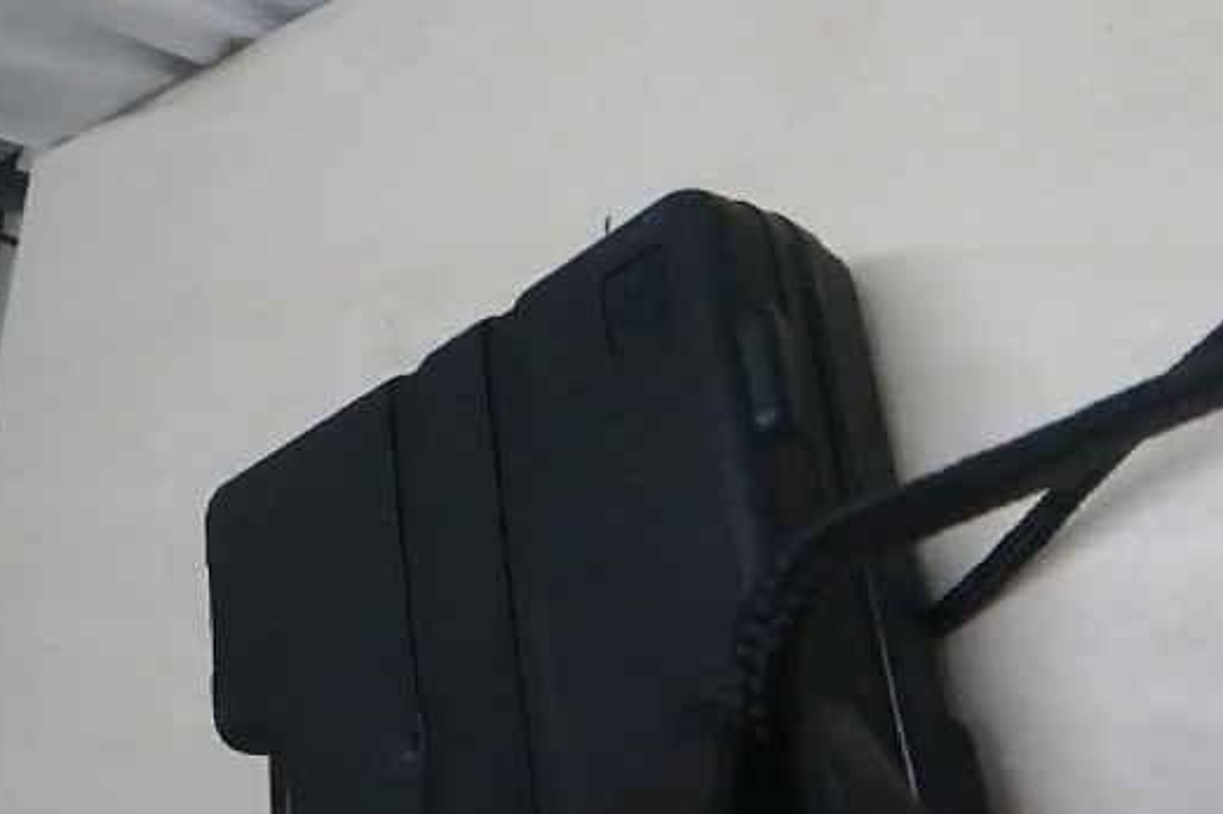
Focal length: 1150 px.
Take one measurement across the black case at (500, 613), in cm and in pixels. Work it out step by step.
Real size ≈ 18.8 cm
Edges: (271, 763), (873, 371)
Apparent size = √((873 − 271)² + (763 − 371)²) = 718 px
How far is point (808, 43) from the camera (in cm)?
30.7
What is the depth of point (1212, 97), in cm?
23.4
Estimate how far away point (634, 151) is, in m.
0.34
